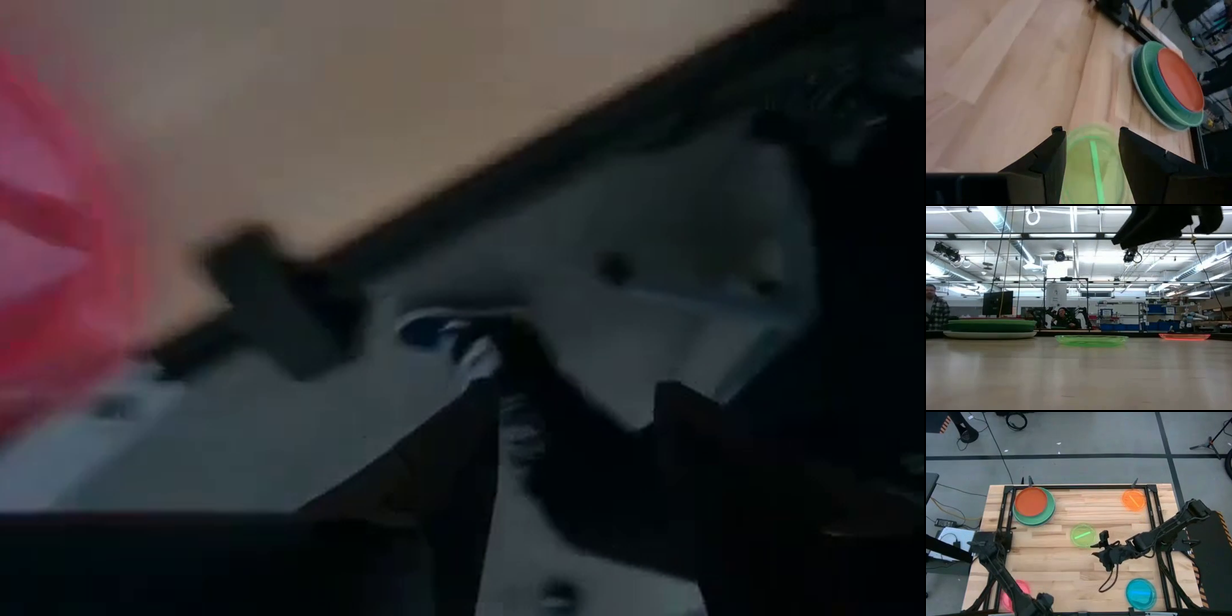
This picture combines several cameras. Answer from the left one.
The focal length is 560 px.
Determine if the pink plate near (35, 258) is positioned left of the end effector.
Yes
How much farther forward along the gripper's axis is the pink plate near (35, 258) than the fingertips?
3 inches
